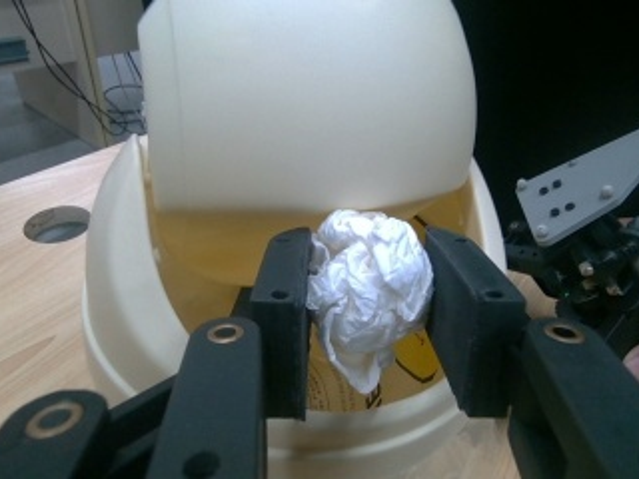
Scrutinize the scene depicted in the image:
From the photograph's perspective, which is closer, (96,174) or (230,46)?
(230,46)

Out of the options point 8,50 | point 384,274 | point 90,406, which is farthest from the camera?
point 8,50

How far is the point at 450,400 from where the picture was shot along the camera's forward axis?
4.19 inches

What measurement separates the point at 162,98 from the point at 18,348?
0.796 ft

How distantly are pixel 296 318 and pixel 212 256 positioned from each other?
0.158ft

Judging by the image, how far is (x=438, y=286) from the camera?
9.1 cm

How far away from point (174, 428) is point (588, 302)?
24.3 cm

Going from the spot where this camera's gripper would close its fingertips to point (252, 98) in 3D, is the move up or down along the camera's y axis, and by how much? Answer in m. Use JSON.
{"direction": "up", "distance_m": 0.039}

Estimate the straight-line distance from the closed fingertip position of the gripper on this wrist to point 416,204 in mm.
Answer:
23

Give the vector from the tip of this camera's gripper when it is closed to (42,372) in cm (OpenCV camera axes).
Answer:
(-17.2, 7.0, 13.8)

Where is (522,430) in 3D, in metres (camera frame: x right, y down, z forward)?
(0.033, 0.031, 0.070)

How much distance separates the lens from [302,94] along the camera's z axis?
0.10m

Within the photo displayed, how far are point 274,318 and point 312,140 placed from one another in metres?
0.05

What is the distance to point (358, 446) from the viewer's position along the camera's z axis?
0.321 ft

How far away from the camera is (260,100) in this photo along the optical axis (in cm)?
9.6

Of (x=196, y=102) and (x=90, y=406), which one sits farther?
(x=196, y=102)

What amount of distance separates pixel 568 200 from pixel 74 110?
1756 millimetres

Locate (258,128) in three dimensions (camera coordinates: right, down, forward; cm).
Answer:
(-1.4, -2.5, 9.8)

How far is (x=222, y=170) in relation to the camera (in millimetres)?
100

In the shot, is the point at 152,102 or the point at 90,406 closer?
the point at 90,406

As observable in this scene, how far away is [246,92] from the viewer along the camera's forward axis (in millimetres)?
95

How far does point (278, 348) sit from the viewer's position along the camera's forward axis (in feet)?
0.24

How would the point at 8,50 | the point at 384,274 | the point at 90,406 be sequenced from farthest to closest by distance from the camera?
the point at 8,50 > the point at 384,274 > the point at 90,406

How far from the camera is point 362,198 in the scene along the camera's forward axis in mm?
92

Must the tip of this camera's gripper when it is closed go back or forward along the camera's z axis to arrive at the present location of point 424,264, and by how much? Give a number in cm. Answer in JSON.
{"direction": "back", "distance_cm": 2.1}

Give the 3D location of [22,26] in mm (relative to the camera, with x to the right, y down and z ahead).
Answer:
(-840, -603, 1223)

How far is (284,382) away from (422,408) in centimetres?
4.3
